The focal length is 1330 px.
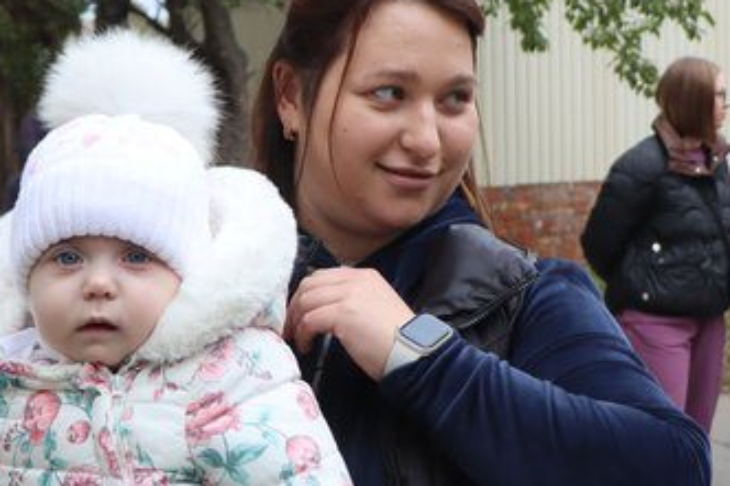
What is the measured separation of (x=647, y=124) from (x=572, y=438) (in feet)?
44.4

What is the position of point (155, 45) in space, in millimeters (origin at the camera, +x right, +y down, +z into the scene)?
(-286, -269, 1796)

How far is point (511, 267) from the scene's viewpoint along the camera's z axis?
5.33 ft

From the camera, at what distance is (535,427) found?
1.44 metres

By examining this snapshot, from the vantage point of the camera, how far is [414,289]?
167cm

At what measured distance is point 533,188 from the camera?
13.7m

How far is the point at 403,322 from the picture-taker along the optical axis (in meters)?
1.50

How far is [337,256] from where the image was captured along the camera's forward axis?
180 cm

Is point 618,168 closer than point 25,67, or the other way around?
point 618,168

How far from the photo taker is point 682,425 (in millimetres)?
1521

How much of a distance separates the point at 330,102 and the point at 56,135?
1.18ft

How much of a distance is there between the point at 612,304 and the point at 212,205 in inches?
158

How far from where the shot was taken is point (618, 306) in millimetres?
5480

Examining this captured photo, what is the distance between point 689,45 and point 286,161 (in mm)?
13316

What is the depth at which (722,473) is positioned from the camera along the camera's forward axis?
6998mm

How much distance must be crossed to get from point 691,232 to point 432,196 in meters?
3.88

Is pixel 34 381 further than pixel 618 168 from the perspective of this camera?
No

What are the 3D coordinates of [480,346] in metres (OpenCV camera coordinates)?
(0.14, 0.12, 1.58)

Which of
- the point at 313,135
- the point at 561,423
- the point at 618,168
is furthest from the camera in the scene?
the point at 618,168

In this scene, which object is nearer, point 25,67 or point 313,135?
point 313,135

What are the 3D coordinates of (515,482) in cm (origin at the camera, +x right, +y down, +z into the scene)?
(16, 25, 143)

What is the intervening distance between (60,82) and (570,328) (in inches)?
29.6

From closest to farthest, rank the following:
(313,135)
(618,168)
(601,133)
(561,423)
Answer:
(561,423) → (313,135) → (618,168) → (601,133)
